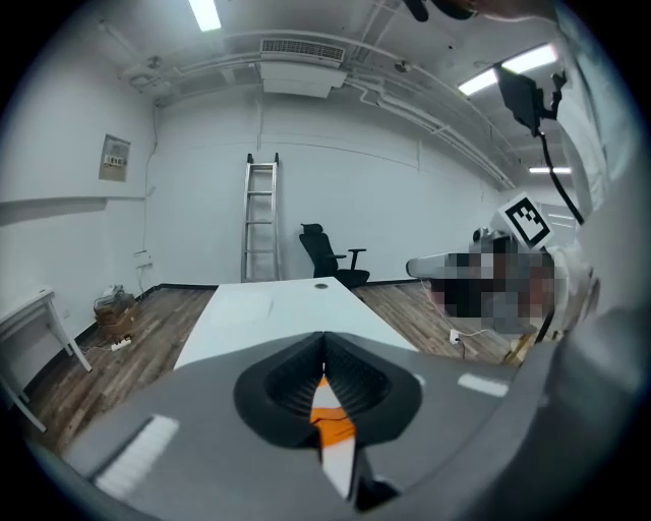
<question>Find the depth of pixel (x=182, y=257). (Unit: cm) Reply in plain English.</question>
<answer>Pixel (x=182, y=257) lies at roughly 168.7 cm from the camera.</answer>
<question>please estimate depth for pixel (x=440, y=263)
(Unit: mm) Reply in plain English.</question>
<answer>From the viewpoint of this photo, pixel (x=440, y=263) is 149 mm away.</answer>
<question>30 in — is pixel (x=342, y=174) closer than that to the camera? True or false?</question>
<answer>false</answer>
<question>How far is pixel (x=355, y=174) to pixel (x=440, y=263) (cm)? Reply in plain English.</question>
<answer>From pixel (x=355, y=174) to pixel (x=440, y=263) it is 212.0 cm.</answer>
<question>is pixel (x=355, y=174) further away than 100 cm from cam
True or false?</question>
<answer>true</answer>
